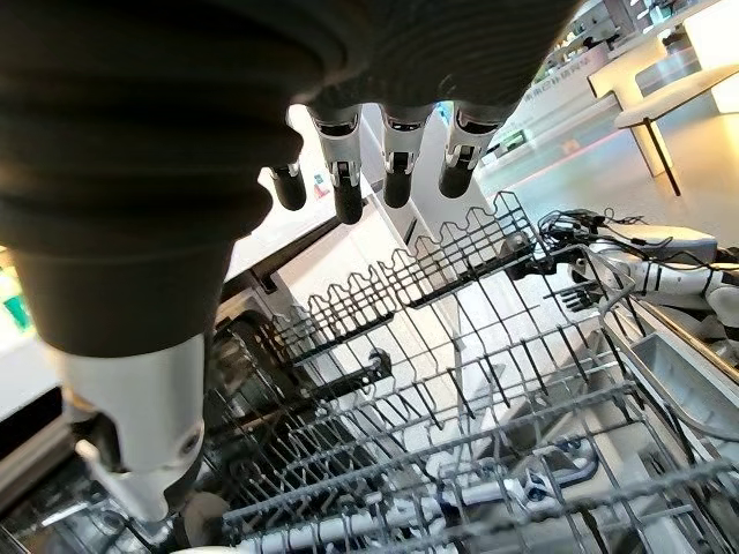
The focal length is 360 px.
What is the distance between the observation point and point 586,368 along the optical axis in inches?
13.36

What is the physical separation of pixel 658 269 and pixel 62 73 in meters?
1.010

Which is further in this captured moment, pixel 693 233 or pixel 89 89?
pixel 693 233

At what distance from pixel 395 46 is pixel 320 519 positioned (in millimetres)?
307

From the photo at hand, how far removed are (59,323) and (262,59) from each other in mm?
43

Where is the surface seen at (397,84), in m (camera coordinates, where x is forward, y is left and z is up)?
(0.081, -0.010, 0.046)

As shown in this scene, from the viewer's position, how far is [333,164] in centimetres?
16.5

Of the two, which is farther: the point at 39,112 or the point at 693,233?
the point at 693,233

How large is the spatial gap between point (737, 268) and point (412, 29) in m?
0.966

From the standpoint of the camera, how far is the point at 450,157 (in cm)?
15.2

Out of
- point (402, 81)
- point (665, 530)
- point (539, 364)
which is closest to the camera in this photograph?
point (402, 81)

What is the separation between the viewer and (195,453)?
8.6cm

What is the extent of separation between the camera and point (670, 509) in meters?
0.191

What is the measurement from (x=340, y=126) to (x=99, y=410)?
0.120 metres

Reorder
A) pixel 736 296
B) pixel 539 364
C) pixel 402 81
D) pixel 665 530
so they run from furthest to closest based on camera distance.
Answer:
pixel 736 296 > pixel 539 364 > pixel 665 530 > pixel 402 81

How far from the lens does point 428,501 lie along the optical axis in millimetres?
250

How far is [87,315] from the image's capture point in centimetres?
4.8

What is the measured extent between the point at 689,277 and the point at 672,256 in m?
0.091

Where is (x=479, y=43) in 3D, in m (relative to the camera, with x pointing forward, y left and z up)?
(0.067, -0.023, 0.046)

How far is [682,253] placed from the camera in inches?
31.80

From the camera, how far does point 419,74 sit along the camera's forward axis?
76mm

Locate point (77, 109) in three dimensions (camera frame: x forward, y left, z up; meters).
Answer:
(0.036, 0.027, 0.018)

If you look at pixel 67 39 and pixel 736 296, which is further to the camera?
pixel 736 296
